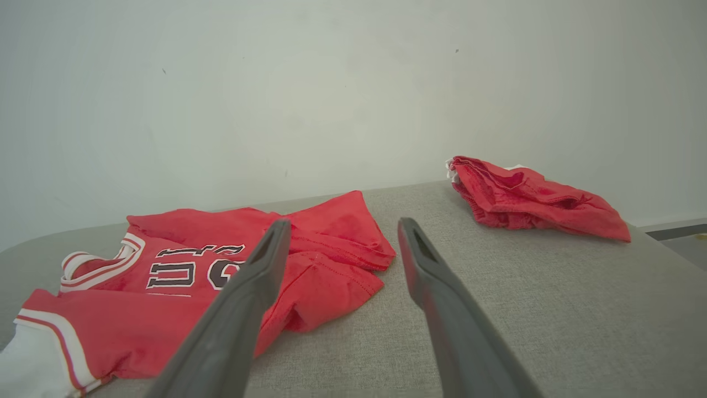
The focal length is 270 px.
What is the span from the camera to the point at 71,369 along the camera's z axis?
197 mm

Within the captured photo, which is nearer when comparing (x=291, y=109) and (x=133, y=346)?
(x=133, y=346)

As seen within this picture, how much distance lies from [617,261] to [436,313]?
301mm

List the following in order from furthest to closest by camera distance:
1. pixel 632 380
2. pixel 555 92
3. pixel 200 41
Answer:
pixel 555 92 → pixel 200 41 → pixel 632 380

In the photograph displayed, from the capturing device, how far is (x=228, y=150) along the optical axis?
58.6 cm

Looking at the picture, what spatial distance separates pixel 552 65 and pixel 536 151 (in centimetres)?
17.2

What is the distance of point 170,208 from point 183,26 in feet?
1.279

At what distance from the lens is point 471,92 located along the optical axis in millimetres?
542

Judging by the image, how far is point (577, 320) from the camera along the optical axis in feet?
0.687

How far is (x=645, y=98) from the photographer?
543 millimetres

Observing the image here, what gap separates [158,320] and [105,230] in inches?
15.23

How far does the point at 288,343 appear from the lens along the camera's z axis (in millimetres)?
220

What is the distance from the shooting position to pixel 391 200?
1.382 ft

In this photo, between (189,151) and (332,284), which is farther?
(189,151)

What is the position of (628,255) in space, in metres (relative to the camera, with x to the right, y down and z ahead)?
(0.279, 0.036, 0.264)

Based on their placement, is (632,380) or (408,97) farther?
(408,97)

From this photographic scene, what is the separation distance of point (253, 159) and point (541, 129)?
63.4 centimetres

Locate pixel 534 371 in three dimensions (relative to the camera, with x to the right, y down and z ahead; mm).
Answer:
(124, 105, 181)

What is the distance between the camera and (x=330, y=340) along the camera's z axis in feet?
0.715

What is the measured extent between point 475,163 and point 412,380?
0.274 m

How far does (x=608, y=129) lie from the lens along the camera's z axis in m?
0.574

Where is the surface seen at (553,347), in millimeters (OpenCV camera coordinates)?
(146, 94, 194)

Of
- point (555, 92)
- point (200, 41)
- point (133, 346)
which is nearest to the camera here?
point (133, 346)
